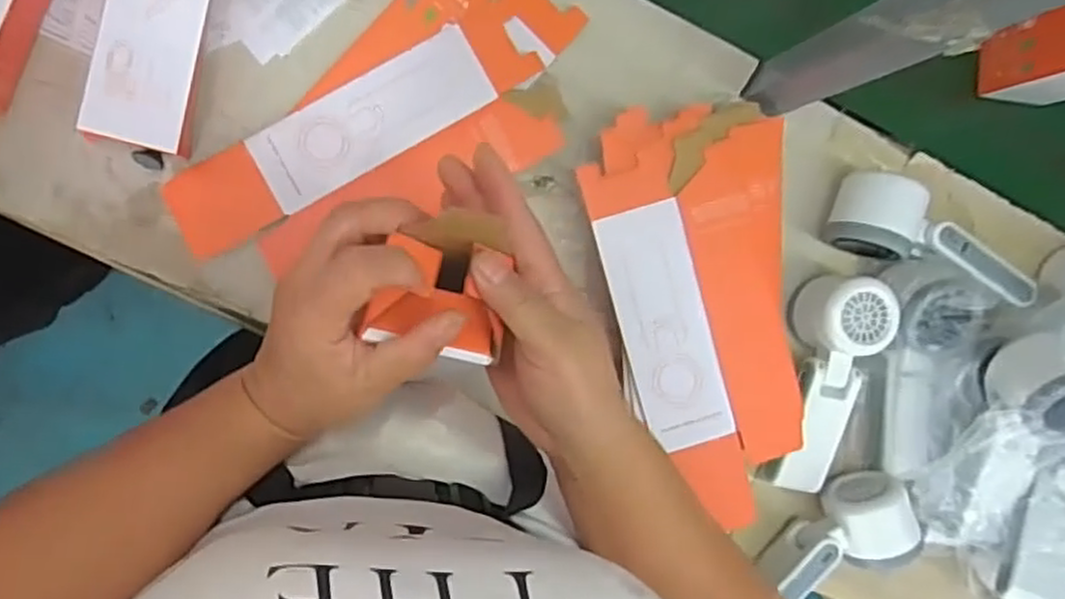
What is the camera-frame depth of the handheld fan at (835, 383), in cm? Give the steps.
Edge pixels: (848, 278), (814, 494)
True span across the view ≈ 16.4 cm
Span in pixels = √((848 − 814)² + (494 − 278)²) = 219 px
Focal length ≈ 750 px
Distance from the camera = focal length × true span ÷ span in pixels = 750 × 16.4 ÷ 219 = 56.2 cm
